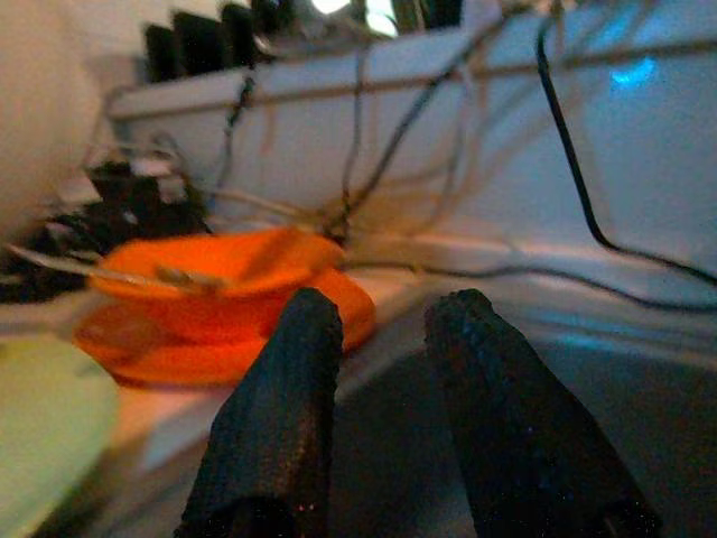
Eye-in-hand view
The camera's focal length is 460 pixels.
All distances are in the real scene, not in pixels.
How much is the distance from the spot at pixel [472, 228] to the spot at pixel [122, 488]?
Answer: roughly 38.1 centimetres
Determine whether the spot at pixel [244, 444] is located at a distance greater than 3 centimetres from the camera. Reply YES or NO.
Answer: YES
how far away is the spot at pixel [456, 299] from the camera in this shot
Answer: roughly 9.6 centimetres
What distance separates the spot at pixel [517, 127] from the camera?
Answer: roughly 41.7 centimetres
